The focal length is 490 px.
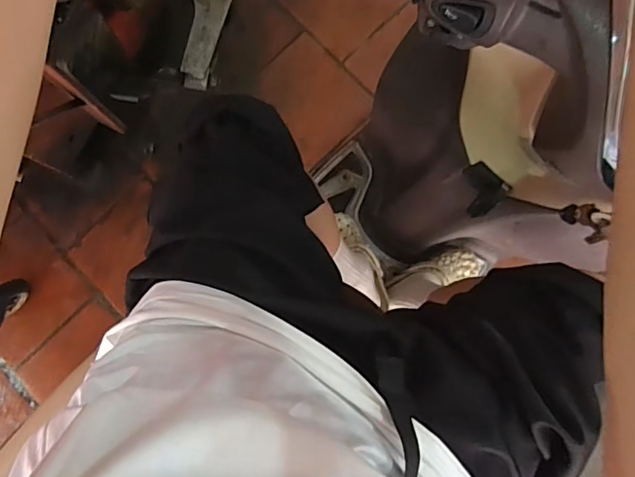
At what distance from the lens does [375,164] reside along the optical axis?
104.8 centimetres

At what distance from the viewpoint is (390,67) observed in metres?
0.766

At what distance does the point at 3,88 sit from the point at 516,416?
44.8 centimetres

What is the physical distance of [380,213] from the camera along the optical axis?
0.999 meters

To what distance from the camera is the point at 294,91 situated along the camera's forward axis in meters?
1.338

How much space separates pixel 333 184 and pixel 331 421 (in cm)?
71.3

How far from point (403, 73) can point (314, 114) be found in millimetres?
619

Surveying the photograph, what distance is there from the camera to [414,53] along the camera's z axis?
2.252 feet

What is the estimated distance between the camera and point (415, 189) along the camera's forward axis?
0.874 metres

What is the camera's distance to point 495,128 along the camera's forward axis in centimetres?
63.0

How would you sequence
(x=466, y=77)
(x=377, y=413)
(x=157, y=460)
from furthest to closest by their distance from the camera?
(x=466, y=77) → (x=377, y=413) → (x=157, y=460)

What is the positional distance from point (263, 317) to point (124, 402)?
148mm

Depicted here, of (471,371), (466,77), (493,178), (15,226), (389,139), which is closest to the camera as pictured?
(471,371)

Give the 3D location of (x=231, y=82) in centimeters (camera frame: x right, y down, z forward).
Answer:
(-24.6, -44.1, 132.9)

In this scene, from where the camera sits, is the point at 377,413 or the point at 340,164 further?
the point at 340,164

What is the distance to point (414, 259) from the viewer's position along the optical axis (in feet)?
3.217

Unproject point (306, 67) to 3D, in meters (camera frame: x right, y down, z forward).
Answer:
(-0.032, -0.478, 1.336)

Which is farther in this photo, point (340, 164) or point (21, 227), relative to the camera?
point (21, 227)

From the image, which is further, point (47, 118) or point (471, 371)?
point (47, 118)

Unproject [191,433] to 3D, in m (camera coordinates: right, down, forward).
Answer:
(-0.069, 0.104, 0.263)

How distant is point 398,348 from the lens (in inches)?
18.12

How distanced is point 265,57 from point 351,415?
1.170 meters

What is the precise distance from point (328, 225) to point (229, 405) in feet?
1.547
